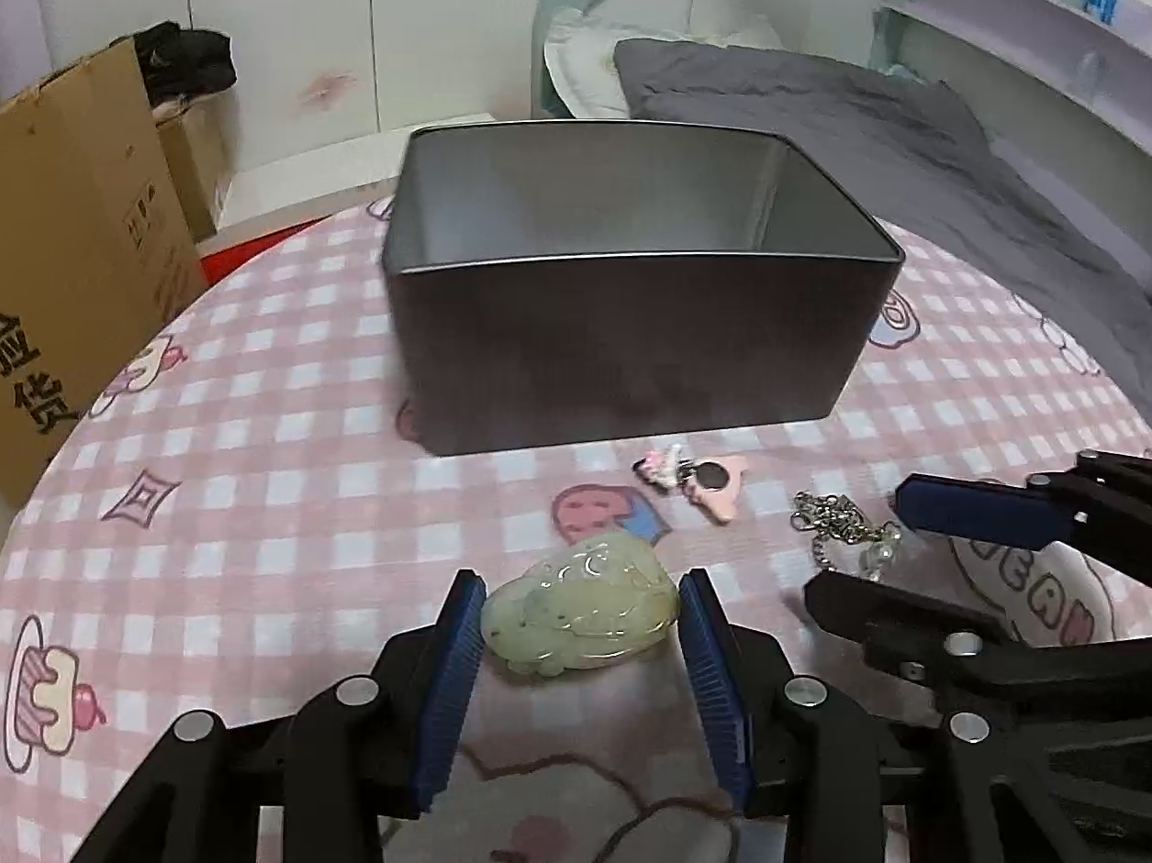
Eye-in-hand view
<question>Measured lengthwise in real life, which is shorter, the open grey metal tin at (635, 282) or the pale green carved jade pendant at (580, 617)?
Options: the pale green carved jade pendant | the open grey metal tin</question>
<answer>the pale green carved jade pendant</answer>
<question>Would the pink checked cloth at (259, 466) need to be nudged right or left to be horizontally centred in the image?
Options: right | left</question>
<answer>right</answer>
<question>The pink checked cloth at (259, 466) stays put; if you carried the open grey metal tin at (635, 282) there, would you move it right or left across the image?
Options: left | right</question>
<answer>left</answer>
<question>which way does the pink checked cloth at (259, 466) need to move to get to the pale green carved jade pendant at (580, 617)? left or right?
Options: right | left</question>
<answer>right</answer>
<question>The open grey metal tin at (635, 282) stays where it is. Does the pale green carved jade pendant at (580, 617) need to move up or down in the image to get there?
Options: up | down</question>
<answer>up</answer>
